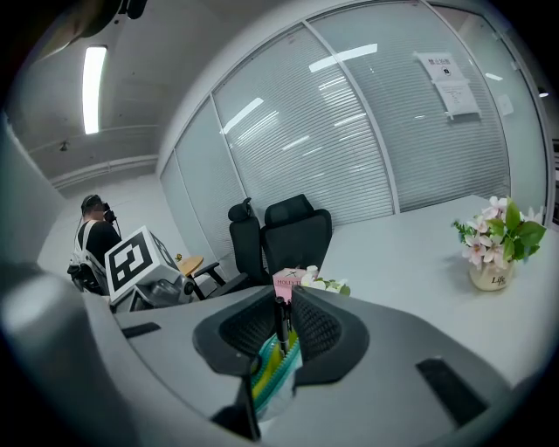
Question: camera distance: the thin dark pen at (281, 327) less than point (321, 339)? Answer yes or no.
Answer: no

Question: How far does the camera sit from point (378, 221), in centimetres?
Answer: 68.5 centimetres

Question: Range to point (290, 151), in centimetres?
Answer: 85.5 centimetres

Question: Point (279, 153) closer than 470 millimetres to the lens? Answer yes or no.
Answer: no

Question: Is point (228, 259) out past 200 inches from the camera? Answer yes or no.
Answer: no

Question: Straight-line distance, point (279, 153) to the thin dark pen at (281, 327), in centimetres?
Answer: 99.9 centimetres

